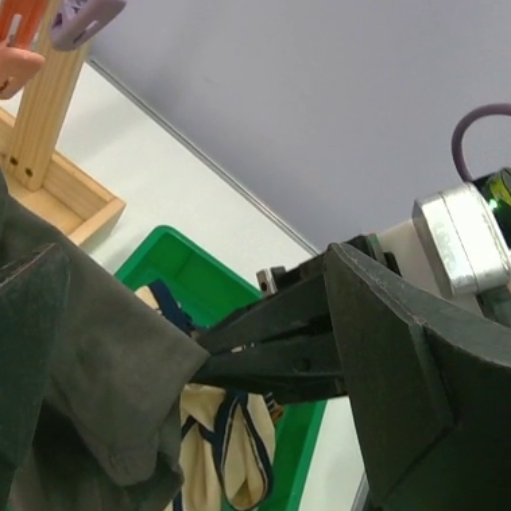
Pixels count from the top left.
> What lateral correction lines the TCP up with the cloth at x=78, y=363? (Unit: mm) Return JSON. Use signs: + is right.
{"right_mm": -54}
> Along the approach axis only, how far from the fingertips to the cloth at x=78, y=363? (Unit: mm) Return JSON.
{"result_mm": 6}
